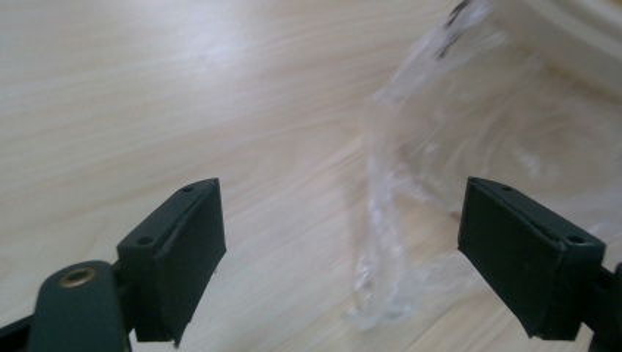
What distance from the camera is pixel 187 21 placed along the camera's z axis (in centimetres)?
31.3

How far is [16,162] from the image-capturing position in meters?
0.195

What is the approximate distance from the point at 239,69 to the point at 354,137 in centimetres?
12.0

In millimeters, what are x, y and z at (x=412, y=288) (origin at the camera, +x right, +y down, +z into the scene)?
(63, 70, 198)

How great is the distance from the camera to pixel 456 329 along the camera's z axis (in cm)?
18.9

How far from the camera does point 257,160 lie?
23.1 centimetres

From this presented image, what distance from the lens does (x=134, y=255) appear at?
0.208 feet

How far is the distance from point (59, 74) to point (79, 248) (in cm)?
15.2

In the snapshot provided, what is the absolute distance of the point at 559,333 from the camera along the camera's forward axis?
68 millimetres

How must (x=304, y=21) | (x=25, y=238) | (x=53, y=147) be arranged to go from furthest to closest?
(x=304, y=21) → (x=53, y=147) → (x=25, y=238)

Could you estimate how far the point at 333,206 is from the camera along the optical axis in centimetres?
22.1

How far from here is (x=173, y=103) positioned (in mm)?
247

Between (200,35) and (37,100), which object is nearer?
(37,100)

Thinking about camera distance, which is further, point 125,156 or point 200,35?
point 200,35

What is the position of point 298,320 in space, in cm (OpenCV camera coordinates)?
(-0.7, 7.9, 17.5)

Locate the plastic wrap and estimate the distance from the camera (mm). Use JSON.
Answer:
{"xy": [440, 147], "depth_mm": 253}

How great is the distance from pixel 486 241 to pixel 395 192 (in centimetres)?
15.3

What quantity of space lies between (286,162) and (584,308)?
0.189 metres
